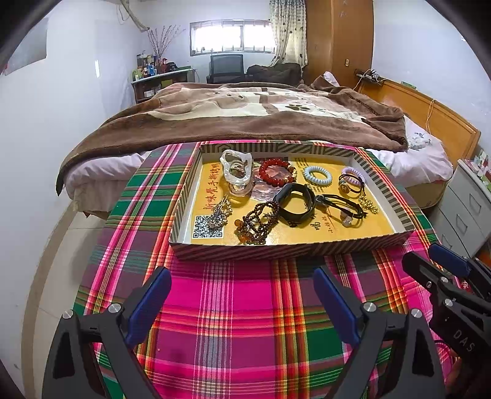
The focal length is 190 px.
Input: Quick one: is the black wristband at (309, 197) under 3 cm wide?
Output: No
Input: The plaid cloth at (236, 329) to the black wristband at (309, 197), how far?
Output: About 19.2 cm
